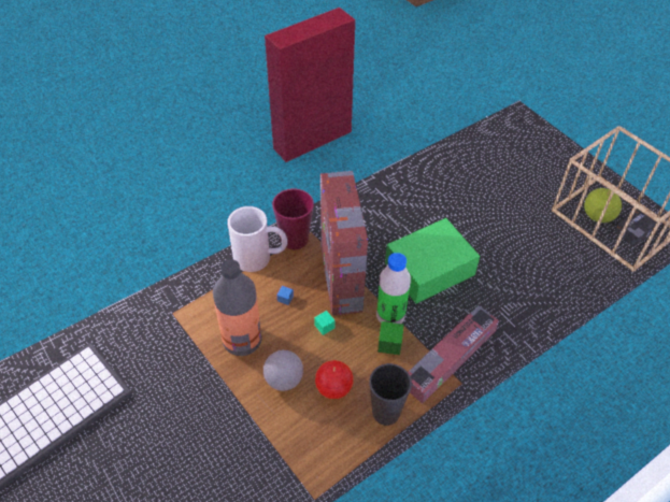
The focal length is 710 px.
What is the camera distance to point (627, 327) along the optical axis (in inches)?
88.32

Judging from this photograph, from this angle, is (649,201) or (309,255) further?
(649,201)

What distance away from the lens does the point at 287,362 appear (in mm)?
1172

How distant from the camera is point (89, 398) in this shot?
1184 millimetres

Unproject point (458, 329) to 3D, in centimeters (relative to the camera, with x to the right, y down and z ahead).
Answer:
(21.7, 13.7, 124.9)

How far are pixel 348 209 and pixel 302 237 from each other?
20.8cm

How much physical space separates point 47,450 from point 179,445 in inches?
7.96

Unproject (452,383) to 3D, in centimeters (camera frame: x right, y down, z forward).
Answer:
(20.1, 22.6, 122.5)

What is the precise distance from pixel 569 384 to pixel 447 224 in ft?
3.253

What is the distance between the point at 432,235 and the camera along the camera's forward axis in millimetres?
1353

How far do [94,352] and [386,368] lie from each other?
51.1 cm

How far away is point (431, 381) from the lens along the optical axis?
1186 millimetres

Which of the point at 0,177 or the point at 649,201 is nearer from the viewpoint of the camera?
the point at 649,201

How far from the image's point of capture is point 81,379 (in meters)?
1.205

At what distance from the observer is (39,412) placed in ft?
3.832

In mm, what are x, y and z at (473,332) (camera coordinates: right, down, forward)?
(243, 143, 1245)

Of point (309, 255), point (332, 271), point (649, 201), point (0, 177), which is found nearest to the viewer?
point (332, 271)

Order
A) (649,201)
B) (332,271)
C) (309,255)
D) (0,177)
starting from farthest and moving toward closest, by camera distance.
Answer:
(0,177), (649,201), (309,255), (332,271)

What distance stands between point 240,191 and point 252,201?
67 mm

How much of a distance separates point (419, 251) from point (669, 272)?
142.8cm

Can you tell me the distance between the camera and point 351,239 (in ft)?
3.771

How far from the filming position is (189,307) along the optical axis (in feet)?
4.319
